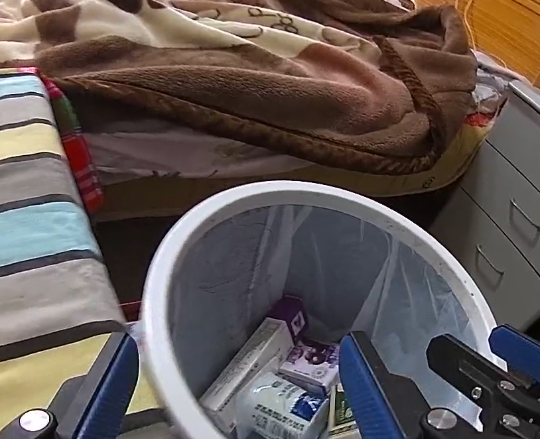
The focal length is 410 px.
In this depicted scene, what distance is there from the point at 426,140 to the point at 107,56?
1.803ft

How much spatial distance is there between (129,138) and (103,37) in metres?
0.20

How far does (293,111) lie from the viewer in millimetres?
567

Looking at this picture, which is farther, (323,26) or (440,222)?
(440,222)

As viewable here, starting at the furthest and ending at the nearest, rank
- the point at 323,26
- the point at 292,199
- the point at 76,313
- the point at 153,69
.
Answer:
the point at 323,26 > the point at 153,69 > the point at 292,199 > the point at 76,313

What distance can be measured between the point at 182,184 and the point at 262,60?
10.70 inches

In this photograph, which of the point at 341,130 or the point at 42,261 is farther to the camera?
the point at 341,130

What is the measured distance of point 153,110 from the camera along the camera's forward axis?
46.2 cm

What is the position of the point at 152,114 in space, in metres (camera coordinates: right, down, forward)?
(-0.141, -0.128, 0.470)

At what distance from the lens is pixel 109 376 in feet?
0.30

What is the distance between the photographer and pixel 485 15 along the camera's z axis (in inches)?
43.39

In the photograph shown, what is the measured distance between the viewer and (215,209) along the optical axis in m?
0.26

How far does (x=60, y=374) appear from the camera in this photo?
0.16 m

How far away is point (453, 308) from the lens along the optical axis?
287 millimetres

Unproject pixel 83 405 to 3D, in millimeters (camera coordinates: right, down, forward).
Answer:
(-41, 41, 77)

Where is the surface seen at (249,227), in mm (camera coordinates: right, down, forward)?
(-15, 6, 300)

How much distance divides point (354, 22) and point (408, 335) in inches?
32.76

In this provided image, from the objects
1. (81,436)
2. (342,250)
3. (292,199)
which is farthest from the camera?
(342,250)

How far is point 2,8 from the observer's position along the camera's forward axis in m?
0.60

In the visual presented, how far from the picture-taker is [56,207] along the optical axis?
0.23 m

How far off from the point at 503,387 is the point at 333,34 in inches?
33.78

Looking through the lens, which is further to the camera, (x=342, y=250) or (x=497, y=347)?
(x=342, y=250)

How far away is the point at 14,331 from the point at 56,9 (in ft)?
1.89
